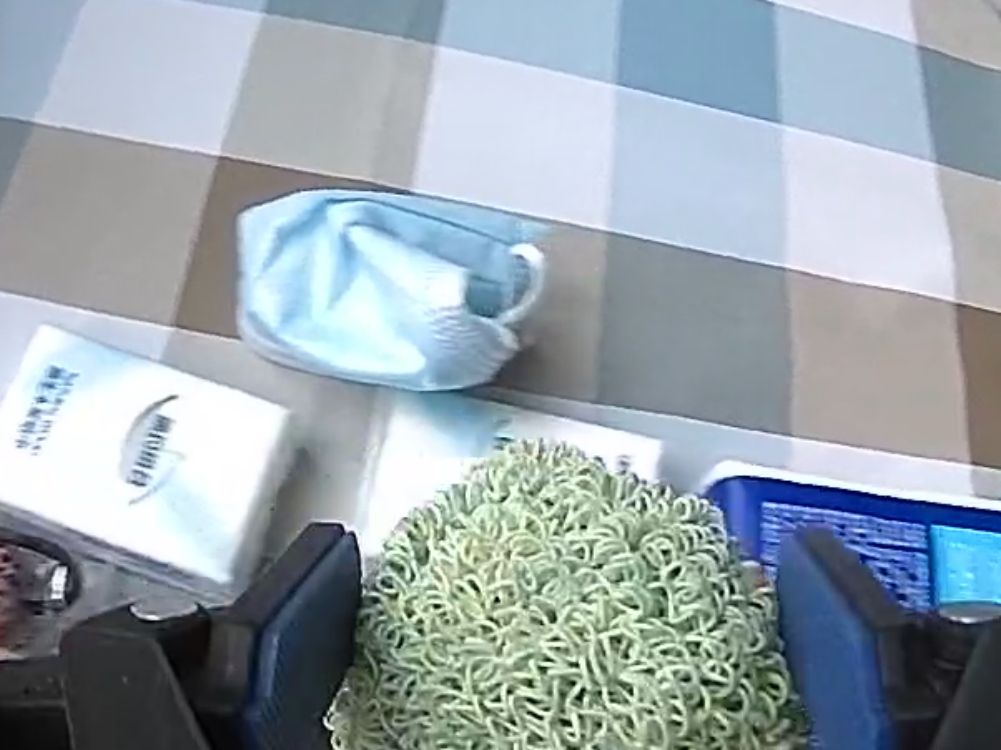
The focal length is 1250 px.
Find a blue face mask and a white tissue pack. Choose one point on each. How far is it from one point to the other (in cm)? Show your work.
Blue face mask: at (386, 285), depth ≈ 29.7 cm
White tissue pack: at (135, 453), depth ≈ 29.4 cm
Difference in the image plane ≈ 7.7 cm
Depth difference = 29.7 - 29.4 = 0.3 cm
Straight-line distance = √(difference in the image plane² + depth difference²) = √(7.7² + 0.3²) = 7.7 cm
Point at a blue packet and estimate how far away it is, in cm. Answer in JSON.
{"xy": [918, 542], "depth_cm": 29.8}
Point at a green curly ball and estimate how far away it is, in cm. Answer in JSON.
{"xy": [576, 677], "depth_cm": 12.4}
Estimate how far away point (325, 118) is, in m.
0.40
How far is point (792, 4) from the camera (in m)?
0.48
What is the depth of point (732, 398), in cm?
38.0
